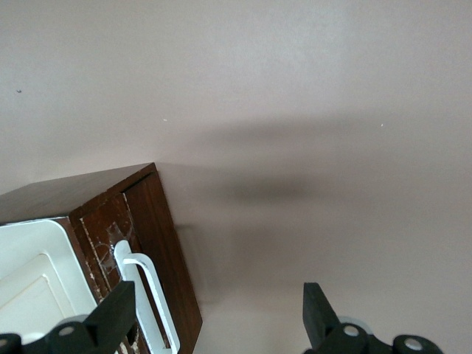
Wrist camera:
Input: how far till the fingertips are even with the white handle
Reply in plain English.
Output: Along the gripper's pointing direction, the white handle lies ahead of the fingertips by 0.188 meters.
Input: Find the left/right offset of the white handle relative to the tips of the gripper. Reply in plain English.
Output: Measured sideways from the fingers, the position of the white handle is 0.130 meters left.
